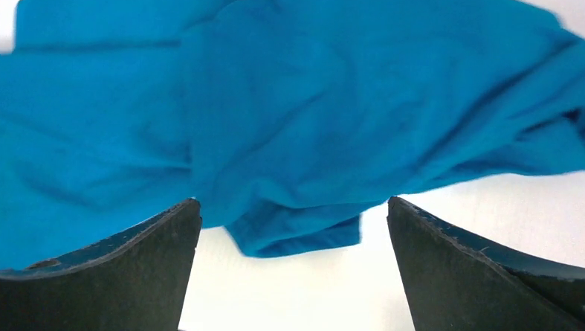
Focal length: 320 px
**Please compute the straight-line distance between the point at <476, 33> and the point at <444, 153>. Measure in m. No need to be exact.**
0.10

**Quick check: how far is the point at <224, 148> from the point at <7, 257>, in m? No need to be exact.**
0.22

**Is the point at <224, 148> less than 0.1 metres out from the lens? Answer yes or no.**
No

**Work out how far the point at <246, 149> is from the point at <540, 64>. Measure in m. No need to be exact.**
0.24

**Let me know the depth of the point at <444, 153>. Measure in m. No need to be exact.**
0.23

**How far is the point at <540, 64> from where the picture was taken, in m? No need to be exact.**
0.24

